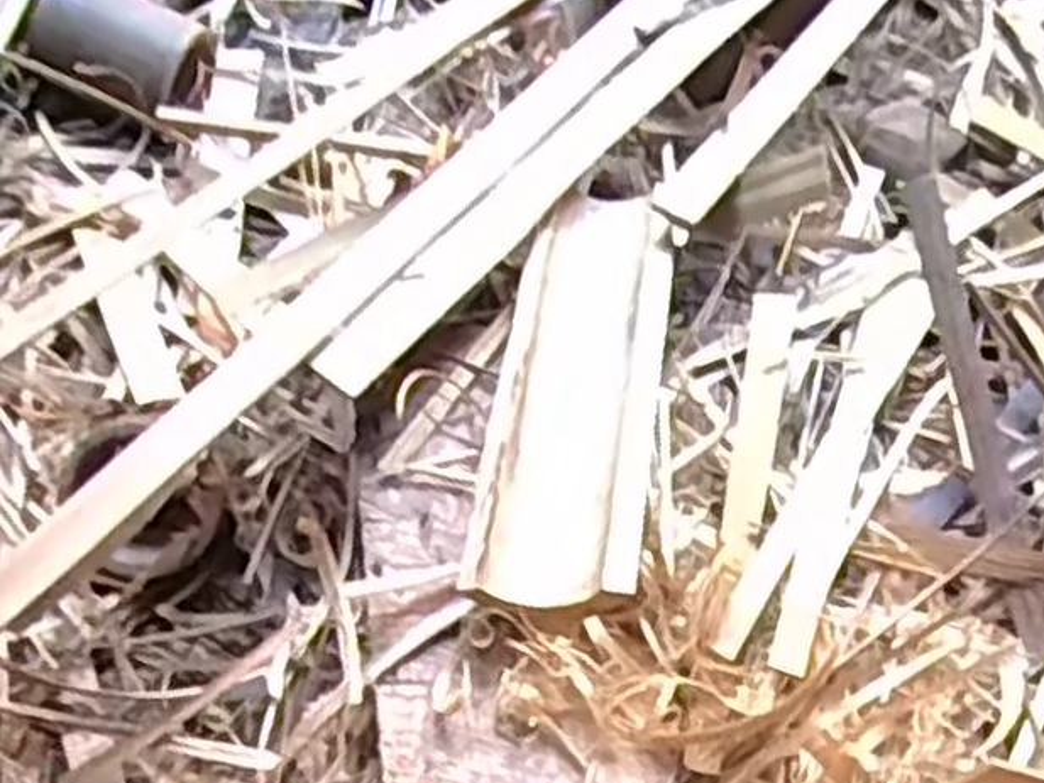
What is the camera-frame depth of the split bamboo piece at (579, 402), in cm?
59.0
